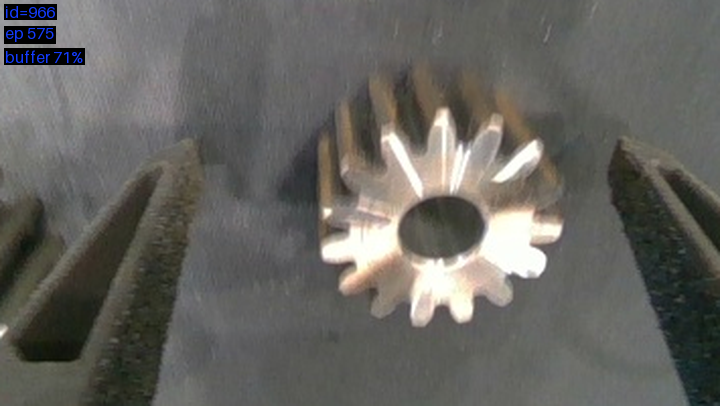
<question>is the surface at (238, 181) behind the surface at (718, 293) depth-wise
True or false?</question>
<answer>True</answer>
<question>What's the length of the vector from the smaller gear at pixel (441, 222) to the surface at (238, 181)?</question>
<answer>Straight line: 1.7 inches.</answer>
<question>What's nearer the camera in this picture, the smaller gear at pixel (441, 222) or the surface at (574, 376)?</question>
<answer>Closer: the smaller gear at pixel (441, 222)</answer>
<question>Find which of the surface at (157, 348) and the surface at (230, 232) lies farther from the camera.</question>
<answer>The surface at (230, 232) is deeper.</answer>
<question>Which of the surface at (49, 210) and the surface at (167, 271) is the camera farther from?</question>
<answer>The surface at (49, 210) is the farther one.</answer>
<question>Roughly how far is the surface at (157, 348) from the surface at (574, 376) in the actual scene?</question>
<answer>Roughly 4.5 inches in a straight line.</answer>
